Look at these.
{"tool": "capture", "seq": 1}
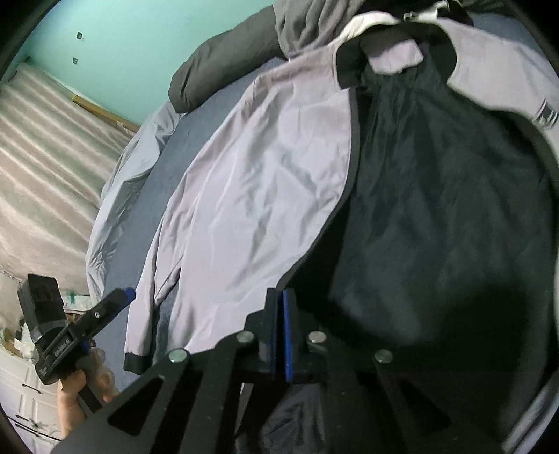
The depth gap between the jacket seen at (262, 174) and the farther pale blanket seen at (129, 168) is 670 millimetres.
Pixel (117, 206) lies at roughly 763 millimetres from the camera.
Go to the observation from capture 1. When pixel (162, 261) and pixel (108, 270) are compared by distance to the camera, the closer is pixel (162, 261).
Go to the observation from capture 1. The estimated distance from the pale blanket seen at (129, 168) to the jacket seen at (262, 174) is 1065 millimetres.
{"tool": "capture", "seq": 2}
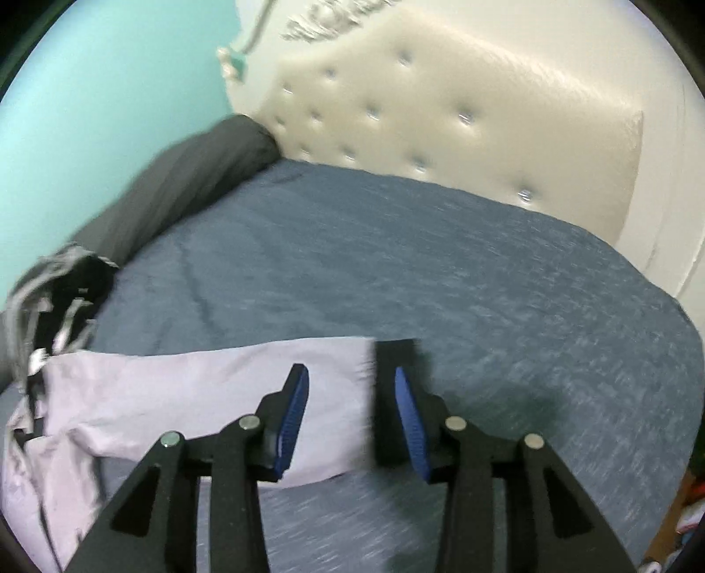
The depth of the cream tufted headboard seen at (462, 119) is 298 millimetres.
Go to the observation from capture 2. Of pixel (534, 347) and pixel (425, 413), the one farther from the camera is pixel (534, 347).
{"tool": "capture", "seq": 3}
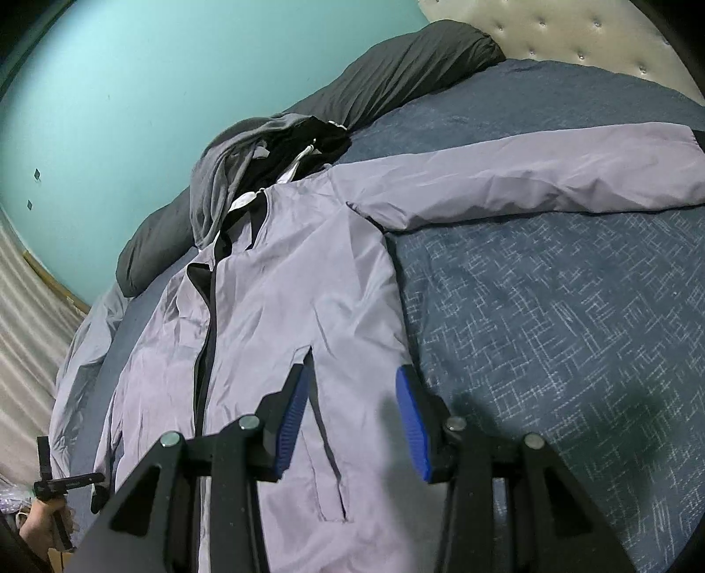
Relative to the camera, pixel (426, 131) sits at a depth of 463 millimetres.
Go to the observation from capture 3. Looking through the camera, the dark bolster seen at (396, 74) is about 603 millimetres away.
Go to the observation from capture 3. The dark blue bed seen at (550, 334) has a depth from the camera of 131 millimetres.
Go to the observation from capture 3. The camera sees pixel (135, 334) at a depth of 709 millimetres.
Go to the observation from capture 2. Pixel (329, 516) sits 159 millimetres from the camera.
